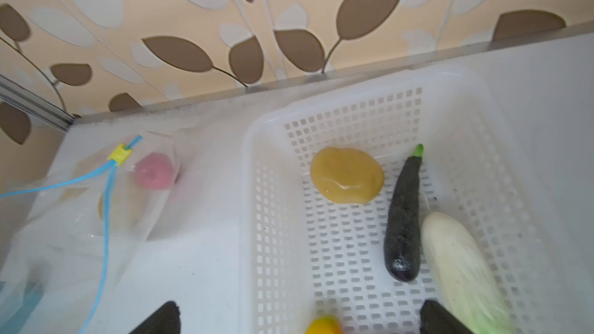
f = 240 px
Relative to the gripper, is the white basket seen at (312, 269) on the left?
=> no
Does the TCP fall short of the white basket after 40 cm along its heading?
=> no
